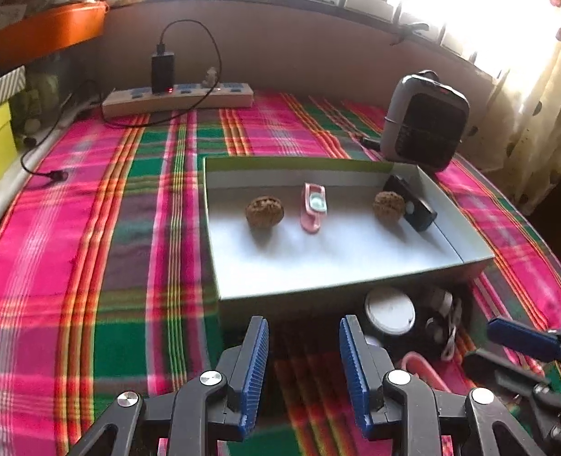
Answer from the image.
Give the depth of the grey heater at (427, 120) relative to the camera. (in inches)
12.7 inches
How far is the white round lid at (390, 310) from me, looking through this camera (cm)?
15.4 centimetres
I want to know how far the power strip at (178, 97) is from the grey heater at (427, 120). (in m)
0.370 metres
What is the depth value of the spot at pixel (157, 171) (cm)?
27.4 centimetres
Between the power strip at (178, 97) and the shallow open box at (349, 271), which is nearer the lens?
The shallow open box
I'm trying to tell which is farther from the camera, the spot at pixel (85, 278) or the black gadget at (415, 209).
The black gadget at (415, 209)
